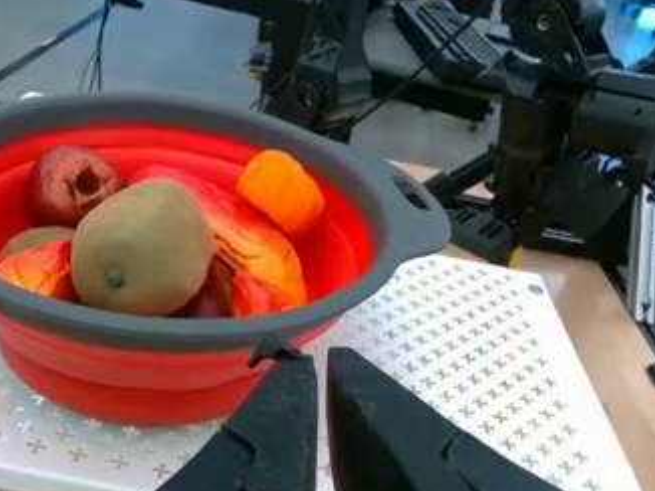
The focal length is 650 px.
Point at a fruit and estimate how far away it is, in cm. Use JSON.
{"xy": [143, 238], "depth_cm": 22.0}
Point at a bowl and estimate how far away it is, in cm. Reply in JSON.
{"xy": [131, 369], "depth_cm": 21.5}
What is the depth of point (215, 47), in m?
3.83
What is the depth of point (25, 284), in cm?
22.2
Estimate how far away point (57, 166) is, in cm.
28.7
